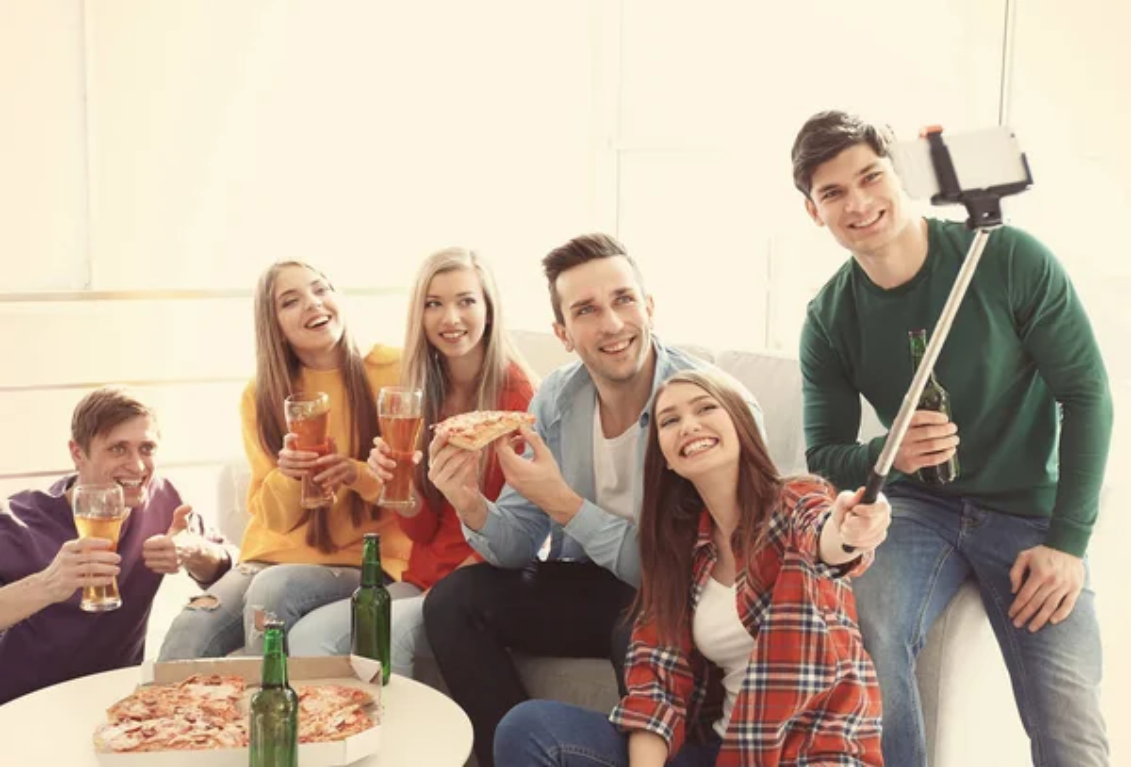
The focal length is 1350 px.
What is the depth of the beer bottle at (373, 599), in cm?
241.6
